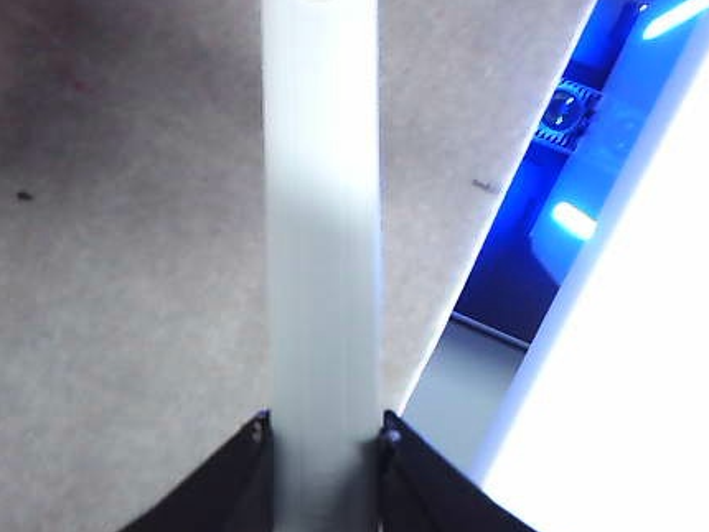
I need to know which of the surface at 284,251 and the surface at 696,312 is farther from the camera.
The surface at 696,312.
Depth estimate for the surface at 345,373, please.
Approximately 4.5 inches.
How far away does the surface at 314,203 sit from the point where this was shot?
Approximately 4.4 inches.
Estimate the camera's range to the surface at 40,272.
Approximately 10.3 inches.
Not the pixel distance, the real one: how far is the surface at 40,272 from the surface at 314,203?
Approximately 7.2 inches.
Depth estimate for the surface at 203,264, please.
Approximately 10.3 inches.
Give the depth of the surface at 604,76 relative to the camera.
Approximately 34.4 inches.
